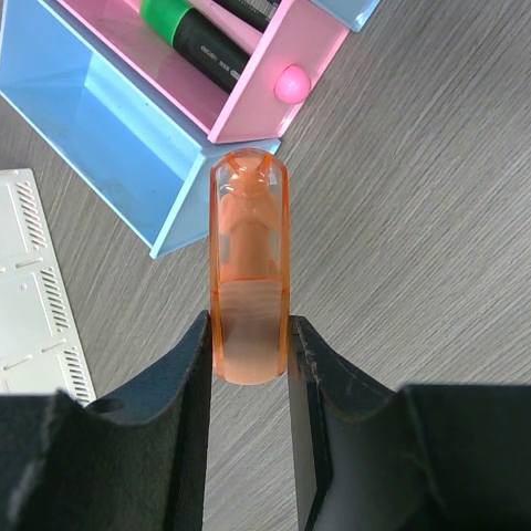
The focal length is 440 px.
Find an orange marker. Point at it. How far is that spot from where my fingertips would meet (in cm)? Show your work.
Where the fingertips would meet: at (255, 321), depth ≈ 14.9 cm
Orange marker: at (248, 181), depth ≈ 12.3 cm
Ahead = object depth − fingertip depth = 12.3 − 14.9 = -2.6 cm
Right of the fingertips ≈ -0.1 cm
Down from the fingertips ≈ -4.2 cm
Distance = √(ahead² + right² + down²) = √((-2.6)² + (-0.1)² + (-4.2)²) = 4.9 cm
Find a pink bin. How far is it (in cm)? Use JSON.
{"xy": [302, 38], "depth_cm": 20.5}
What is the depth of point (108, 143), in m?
0.302
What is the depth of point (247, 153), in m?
0.120
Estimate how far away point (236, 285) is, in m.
0.131
